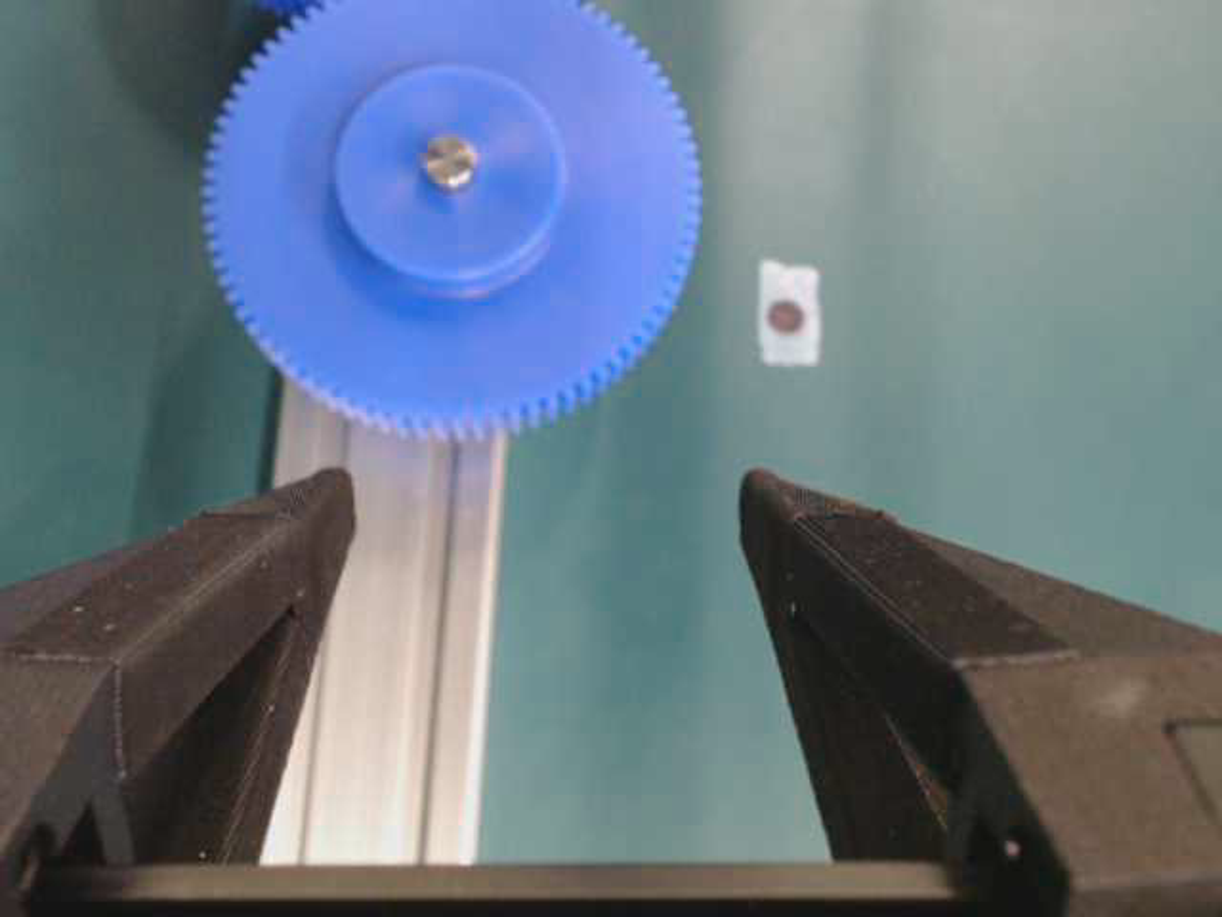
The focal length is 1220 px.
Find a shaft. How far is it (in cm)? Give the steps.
Pixel: (449, 159)
Opposite edges: (451, 136), (451, 190)
Span in the image = 190 − 136 = 54 px
Physical span ≈ 1.3 cm
Depth = focal length × physical span / span in the image = 1220 × 1.3 / 54 = 29.4 cm
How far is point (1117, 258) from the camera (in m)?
0.379
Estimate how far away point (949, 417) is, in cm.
36.3
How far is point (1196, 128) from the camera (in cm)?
39.3
